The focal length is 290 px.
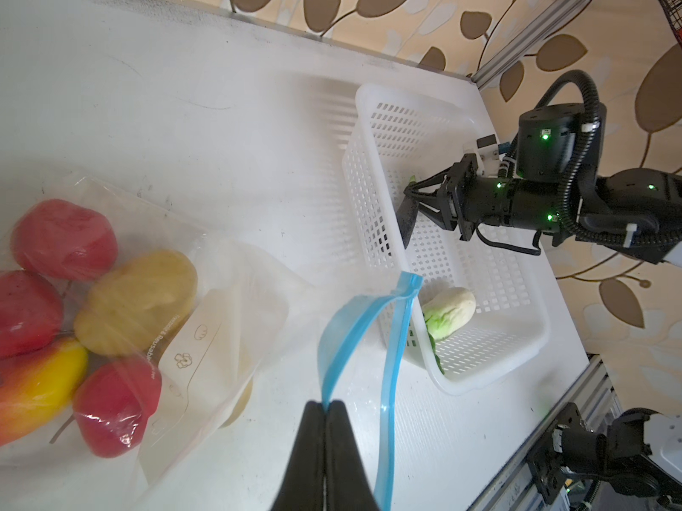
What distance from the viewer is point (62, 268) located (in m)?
0.192

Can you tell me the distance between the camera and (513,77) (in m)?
0.770

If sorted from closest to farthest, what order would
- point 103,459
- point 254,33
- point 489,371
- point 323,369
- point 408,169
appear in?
point 323,369 < point 103,459 < point 489,371 < point 254,33 < point 408,169

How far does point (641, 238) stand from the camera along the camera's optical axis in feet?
0.901

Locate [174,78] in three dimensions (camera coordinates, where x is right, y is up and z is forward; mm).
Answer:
(-200, 199, 330)

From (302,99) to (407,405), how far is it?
43.5 cm

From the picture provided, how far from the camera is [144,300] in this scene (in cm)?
21.7

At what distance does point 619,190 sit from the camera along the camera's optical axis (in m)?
0.287

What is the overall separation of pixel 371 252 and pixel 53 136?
0.350 m

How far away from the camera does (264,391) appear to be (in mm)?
291

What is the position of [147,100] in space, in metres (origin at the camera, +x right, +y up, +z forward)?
(-0.217, 0.162, 0.306)

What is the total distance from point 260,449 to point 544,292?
660mm

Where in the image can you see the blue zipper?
[359, 318]

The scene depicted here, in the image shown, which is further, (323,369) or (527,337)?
(527,337)

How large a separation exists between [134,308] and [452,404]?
0.416 meters

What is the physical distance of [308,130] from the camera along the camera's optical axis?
41.8 cm

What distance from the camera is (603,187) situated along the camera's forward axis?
0.303 metres
